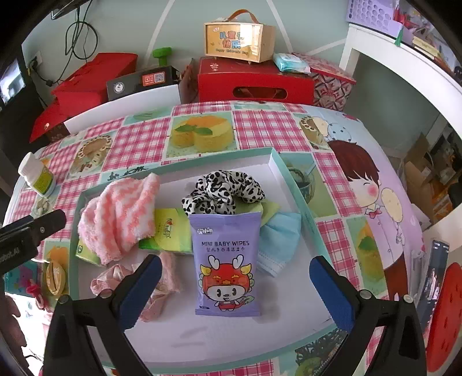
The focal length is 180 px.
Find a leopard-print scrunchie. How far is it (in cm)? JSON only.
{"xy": [222, 192], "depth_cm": 15.6}
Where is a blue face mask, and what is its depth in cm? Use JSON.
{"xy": [278, 240], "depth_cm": 16.4}
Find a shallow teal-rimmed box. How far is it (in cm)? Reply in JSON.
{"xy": [284, 170], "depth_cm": 21.0}
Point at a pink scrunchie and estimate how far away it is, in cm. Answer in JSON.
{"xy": [162, 286], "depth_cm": 14.1}
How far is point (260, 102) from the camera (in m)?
0.342
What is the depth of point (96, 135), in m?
0.290
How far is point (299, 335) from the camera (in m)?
0.136
